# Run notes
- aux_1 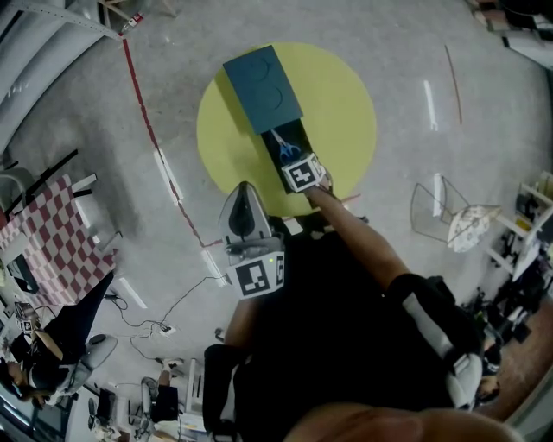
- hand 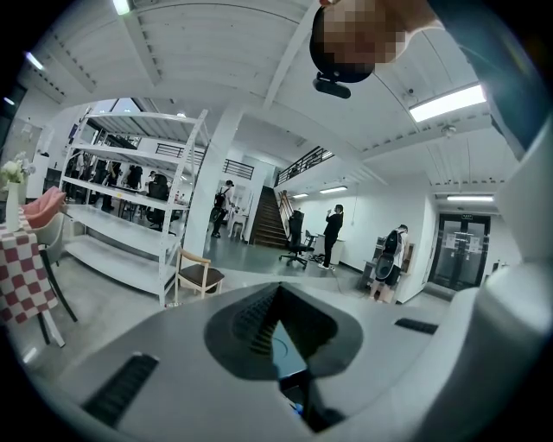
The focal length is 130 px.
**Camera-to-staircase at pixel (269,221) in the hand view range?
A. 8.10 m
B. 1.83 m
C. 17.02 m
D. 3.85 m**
D. 3.85 m

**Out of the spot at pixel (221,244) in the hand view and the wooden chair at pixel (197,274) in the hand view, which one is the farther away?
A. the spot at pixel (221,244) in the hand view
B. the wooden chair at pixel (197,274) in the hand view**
A. the spot at pixel (221,244) in the hand view

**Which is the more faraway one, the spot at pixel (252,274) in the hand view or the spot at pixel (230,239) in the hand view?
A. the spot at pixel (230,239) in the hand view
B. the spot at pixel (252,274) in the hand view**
A. the spot at pixel (230,239) in the hand view

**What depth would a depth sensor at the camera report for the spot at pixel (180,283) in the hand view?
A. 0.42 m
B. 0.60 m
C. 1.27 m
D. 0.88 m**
C. 1.27 m

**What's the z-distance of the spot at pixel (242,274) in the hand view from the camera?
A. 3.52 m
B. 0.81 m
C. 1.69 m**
C. 1.69 m

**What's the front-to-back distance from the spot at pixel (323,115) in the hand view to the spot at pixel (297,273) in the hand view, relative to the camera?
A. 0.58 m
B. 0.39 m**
A. 0.58 m

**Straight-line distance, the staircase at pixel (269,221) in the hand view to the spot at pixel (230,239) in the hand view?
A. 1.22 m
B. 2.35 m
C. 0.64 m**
A. 1.22 m

